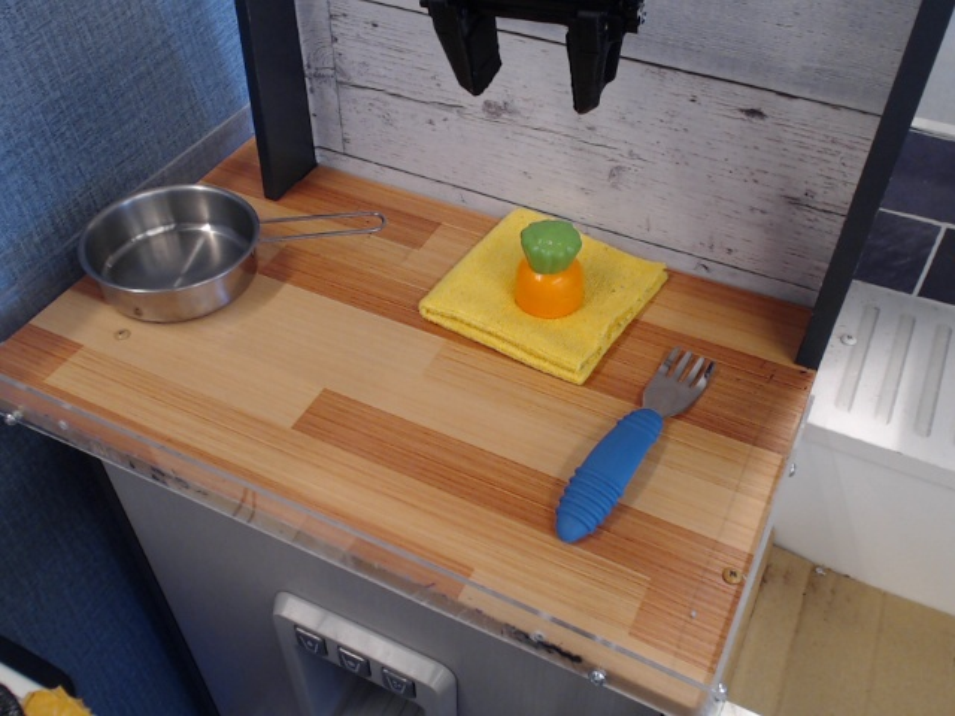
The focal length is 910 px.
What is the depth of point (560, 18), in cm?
38.0
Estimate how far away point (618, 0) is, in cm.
36.3
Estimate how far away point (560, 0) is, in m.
0.377
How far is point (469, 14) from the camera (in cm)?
39.9
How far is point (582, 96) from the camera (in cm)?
39.7
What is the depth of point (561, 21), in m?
0.381
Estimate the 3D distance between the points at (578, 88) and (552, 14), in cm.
3.3
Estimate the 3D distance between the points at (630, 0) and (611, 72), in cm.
4.7
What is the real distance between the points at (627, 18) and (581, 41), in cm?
2.0
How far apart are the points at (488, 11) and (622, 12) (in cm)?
6.2
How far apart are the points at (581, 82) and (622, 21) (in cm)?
3.3
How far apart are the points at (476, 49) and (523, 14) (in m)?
0.035
